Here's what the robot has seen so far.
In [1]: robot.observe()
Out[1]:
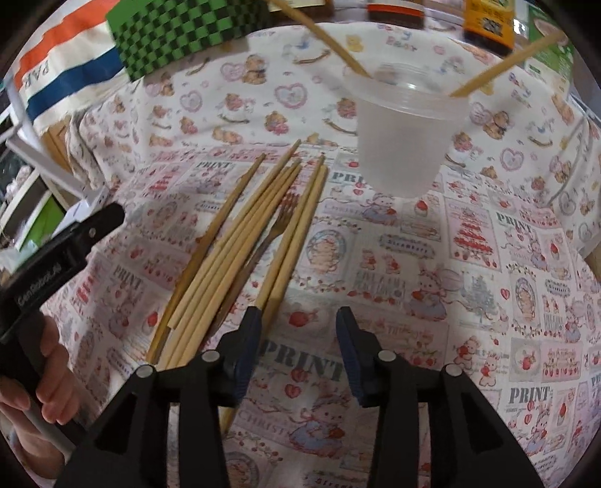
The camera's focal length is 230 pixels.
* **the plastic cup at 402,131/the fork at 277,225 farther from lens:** the fork
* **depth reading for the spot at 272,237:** 175 mm
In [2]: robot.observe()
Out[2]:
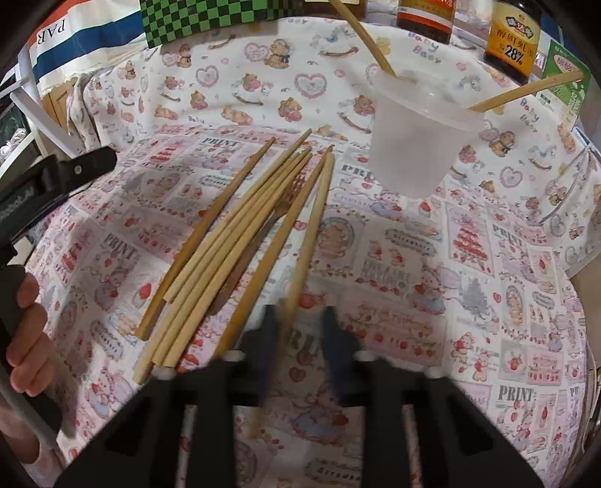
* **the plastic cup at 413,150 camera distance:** 147 mm
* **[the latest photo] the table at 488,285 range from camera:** 140 mm
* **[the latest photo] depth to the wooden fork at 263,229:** 164 mm
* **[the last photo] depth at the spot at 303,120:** 238 mm
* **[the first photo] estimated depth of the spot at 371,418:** 97 mm
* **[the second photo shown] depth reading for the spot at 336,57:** 163 mm
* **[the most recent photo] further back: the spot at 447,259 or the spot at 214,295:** the spot at 447,259
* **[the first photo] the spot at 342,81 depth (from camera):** 175 mm
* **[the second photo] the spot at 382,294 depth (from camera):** 138 mm
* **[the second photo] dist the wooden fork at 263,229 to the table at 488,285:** 189 mm
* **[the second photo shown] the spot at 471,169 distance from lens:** 203 mm
